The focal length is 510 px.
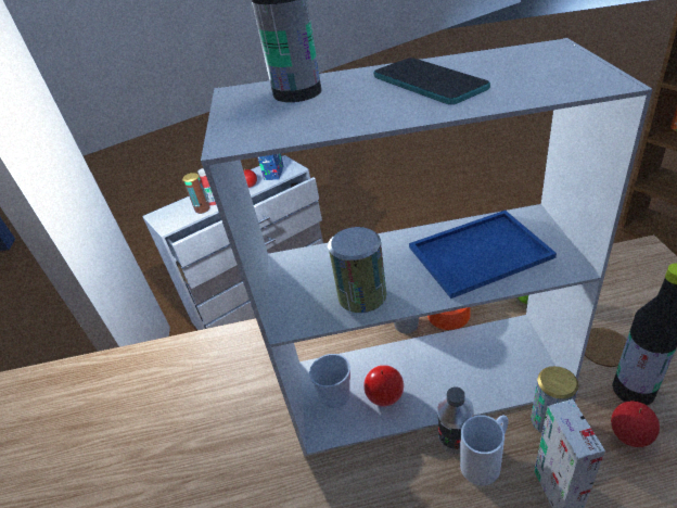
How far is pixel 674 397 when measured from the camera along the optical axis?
879 mm

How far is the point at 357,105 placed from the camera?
2.020 feet

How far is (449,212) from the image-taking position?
2.533m

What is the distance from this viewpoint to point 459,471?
0.844 meters

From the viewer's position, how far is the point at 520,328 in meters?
1.056

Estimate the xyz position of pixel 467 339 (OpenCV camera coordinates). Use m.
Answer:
(0.274, 0.181, 1.056)

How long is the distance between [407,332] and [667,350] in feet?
1.654

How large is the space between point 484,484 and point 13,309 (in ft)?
7.553

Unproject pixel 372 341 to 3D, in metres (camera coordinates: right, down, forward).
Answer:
(0.075, 0.190, 1.100)

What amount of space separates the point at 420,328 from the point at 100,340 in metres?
1.043

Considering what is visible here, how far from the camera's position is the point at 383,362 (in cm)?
104.4

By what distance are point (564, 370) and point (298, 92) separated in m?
0.614

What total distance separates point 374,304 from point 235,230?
0.230m

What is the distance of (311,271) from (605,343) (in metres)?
0.631

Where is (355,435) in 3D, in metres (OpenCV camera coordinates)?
(0.032, 0.330, 0.923)

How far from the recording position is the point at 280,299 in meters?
0.803

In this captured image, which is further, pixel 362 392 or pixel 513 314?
pixel 513 314

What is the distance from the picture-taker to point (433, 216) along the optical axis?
252.3 centimetres

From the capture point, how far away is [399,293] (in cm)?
77.3
